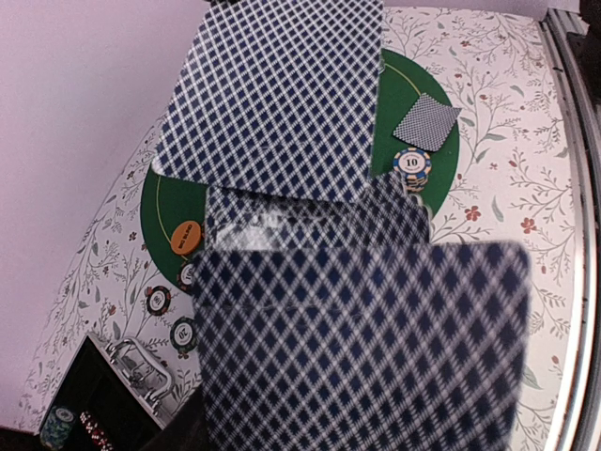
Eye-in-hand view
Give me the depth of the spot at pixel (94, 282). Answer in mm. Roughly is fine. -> 429mm
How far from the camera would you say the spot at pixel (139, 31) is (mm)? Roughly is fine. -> 497mm
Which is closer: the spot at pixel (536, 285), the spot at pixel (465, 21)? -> The spot at pixel (536, 285)
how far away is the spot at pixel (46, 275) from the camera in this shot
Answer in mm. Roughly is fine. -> 431mm
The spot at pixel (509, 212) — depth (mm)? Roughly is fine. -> 284mm
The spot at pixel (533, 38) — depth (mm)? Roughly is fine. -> 390mm
